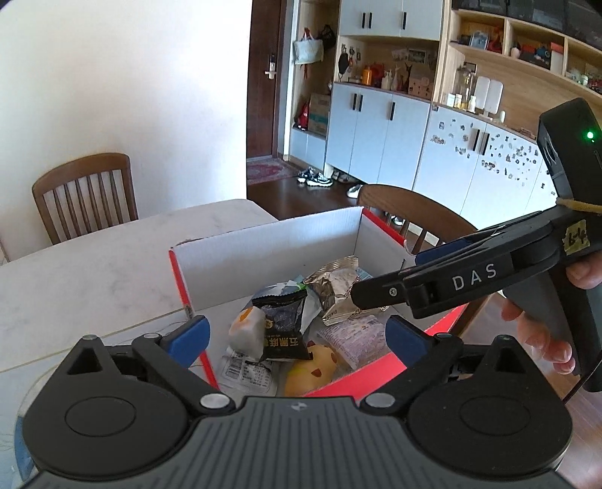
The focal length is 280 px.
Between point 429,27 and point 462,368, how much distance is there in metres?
2.116

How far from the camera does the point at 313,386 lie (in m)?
0.242

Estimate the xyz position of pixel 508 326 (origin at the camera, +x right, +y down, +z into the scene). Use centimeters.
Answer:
(128.3, 45.8, 130.7)

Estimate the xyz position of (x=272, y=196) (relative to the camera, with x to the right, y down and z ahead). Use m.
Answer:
(-0.216, -0.476, 2.420)

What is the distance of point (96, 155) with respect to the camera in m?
0.845

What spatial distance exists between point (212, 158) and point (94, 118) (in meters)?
0.588

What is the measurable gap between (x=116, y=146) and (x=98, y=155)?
0.306 ft

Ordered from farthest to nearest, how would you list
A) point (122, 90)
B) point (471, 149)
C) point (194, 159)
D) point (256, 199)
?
point (256, 199) → point (471, 149) → point (194, 159) → point (122, 90)

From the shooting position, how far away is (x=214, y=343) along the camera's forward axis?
1.064 feet

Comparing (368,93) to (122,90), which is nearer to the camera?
(122,90)

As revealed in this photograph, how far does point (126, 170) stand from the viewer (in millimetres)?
928

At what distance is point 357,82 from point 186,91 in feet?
5.793

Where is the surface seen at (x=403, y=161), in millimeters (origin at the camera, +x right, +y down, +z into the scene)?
(789, -664, 1918)

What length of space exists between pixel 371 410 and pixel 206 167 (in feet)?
4.340

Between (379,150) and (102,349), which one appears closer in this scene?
(102,349)

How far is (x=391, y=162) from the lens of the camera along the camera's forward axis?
6.613ft

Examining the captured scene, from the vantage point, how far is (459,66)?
4.760 feet

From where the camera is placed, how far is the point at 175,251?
30.0cm

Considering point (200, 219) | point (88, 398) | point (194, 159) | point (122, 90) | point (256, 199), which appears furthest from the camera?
point (256, 199)

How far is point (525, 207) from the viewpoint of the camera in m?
1.248

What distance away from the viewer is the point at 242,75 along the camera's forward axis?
1.065 metres

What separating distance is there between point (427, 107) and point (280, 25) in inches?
76.86

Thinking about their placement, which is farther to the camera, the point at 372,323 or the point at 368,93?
the point at 368,93
